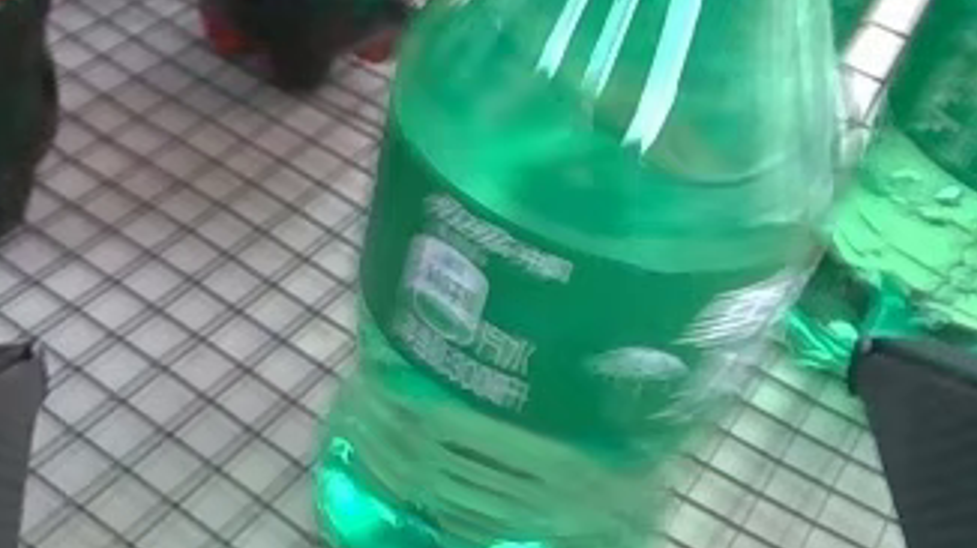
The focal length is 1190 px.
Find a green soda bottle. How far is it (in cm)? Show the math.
Location: (609, 145)
Endpoints: (394, 100), (832, 186)
Span in pixels = √((832 − 394)² + (186 − 100)²) = 446 px
Physical span ≈ 5.8 cm
Distance = focal length × physical span / span in pixels = 1190 × 5.8 / 446 = 15.5 cm
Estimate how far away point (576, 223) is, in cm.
14.5
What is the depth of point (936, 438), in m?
0.089
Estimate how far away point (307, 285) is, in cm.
28.4
